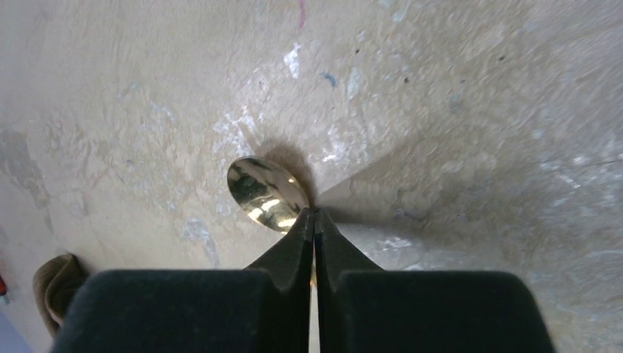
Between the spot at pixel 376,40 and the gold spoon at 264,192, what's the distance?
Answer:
approximately 7.9 cm
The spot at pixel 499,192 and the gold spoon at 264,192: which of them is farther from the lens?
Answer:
the gold spoon at 264,192
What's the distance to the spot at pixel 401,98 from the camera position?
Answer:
approximately 11.4 cm
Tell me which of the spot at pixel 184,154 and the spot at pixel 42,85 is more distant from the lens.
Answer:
the spot at pixel 42,85
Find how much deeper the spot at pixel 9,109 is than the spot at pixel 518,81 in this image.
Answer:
approximately 17.0 cm
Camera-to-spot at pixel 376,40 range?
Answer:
approximately 11.1 cm
